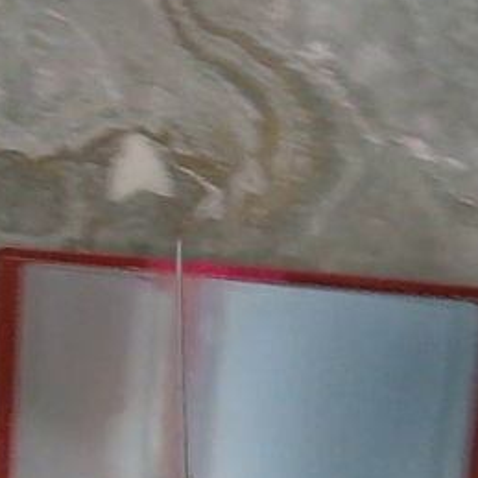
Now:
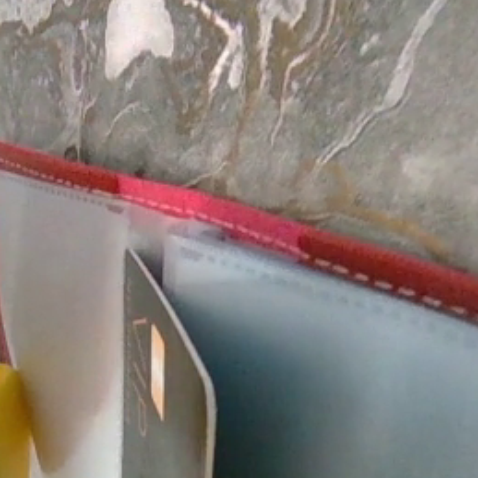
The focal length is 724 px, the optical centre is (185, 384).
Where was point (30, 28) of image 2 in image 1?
[32, 158]
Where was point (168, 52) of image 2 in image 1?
[167, 193]
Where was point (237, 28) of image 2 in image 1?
[217, 189]
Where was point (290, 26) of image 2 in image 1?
[253, 194]
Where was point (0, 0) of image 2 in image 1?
out of view
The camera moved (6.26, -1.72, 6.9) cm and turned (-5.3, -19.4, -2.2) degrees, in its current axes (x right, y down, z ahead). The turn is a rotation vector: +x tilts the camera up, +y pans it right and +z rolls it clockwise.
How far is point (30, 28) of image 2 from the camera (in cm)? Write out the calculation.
In image 1: (32, 158)
Lens distortion: small
Corrected for the turn = (32, 158) rotated by (5.3, 19.4, 2.2) degrees = (289, 84)
Parallax in x = 289 - 30 = 259 px
Pixels from centre = 289 - 185 = 104 px
Depth = (focal length * move right - pixels from centre * move ahead) / parallax = (724 * 6.26 - 104 * 6.9) / 259 = (4532.24 - 717.6) / 259 = 3814.64 / 259 = 14.7 cm
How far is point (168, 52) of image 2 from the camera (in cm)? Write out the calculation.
In image 1: (167, 193)
Lens distortion: small
Corrected for the turn = (167, 193) rotated by (5.3, 19.4, 2.2) degrees = (433, 111)
Parallax in x = 433 - 168 = 265 px
Pixels from centre = 433 - 185 = 248 px
Depth = (focal length * move right - pixels from centre * move ahead) / parallax = (724 * 6.26 - 248 * 6.9) / 265 = (4532.24 - 1711.2) / 265 = 2821.04 / 265 = 10.6 cm
